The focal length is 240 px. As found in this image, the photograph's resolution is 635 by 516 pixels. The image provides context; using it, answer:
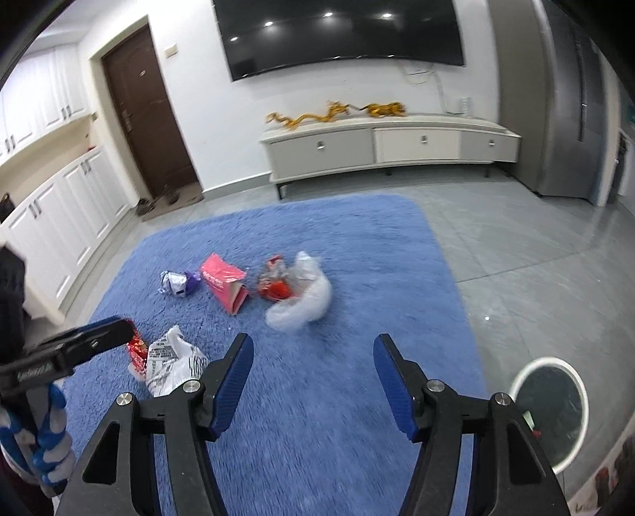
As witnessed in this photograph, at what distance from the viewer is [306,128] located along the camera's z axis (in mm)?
1227

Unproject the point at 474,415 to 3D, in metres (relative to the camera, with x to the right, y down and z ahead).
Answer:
(0.055, 0.048, 0.060)

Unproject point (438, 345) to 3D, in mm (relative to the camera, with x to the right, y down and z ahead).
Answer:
(112, 62, 191)

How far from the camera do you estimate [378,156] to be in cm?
130.6

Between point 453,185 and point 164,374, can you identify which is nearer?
point 164,374

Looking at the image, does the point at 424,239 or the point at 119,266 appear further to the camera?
the point at 119,266

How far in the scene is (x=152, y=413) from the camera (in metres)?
0.061

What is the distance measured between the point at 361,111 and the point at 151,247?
143.9 centimetres

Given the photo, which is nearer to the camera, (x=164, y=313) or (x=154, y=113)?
(x=164, y=313)

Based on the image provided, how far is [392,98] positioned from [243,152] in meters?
1.090

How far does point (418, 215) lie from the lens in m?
0.327

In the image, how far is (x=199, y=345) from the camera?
0.787 feet

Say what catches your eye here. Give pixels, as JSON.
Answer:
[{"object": "bin", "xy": [549, 404]}, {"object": "clear plastic bag", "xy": [305, 301]}]

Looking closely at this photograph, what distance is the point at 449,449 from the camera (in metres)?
0.047

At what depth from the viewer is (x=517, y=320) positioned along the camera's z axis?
62.5 cm

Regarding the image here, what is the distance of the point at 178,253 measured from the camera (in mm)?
381

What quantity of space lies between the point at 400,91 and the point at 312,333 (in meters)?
1.714

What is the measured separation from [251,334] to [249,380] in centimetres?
5.1
